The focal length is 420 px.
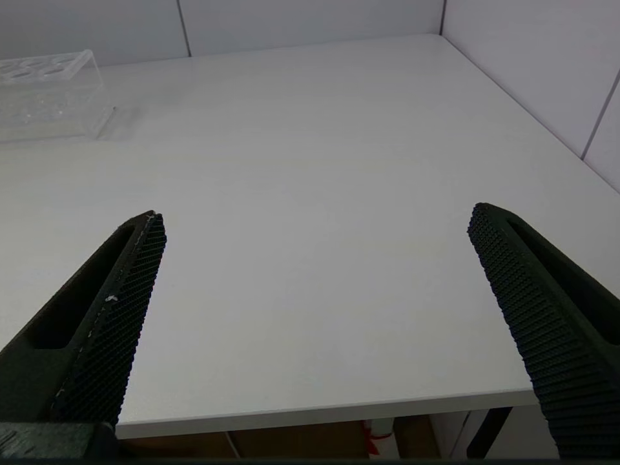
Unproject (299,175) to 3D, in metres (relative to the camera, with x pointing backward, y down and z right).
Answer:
(-0.411, -0.055, -0.011)

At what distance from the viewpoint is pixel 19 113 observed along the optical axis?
472 mm

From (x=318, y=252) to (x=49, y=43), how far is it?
2.037 ft

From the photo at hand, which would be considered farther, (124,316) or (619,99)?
(619,99)

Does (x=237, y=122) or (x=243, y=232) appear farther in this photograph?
(x=237, y=122)

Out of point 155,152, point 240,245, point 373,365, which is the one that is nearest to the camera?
point 373,365

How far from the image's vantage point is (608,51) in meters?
0.357

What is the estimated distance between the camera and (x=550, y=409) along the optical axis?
0.089 m

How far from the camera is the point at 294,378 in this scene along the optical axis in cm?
25.8

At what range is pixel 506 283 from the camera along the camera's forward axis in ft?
0.351

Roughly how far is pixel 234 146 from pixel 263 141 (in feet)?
0.104

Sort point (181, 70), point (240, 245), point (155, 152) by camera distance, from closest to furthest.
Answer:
point (240, 245) → point (155, 152) → point (181, 70)

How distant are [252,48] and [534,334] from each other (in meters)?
0.699

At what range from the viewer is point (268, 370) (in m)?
0.262

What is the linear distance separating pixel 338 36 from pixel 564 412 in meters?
0.706

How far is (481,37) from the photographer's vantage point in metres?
0.568

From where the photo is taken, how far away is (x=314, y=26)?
679 millimetres

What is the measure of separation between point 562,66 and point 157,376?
0.451 metres

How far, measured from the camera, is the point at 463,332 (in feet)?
0.909

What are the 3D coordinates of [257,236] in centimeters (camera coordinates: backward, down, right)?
(-34.9, 0.4, -4.4)

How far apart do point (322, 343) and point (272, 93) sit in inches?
15.07

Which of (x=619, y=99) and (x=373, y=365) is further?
(x=619, y=99)

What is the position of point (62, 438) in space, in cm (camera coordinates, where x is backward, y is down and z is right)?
(-5.8, 3.0, -3.6)
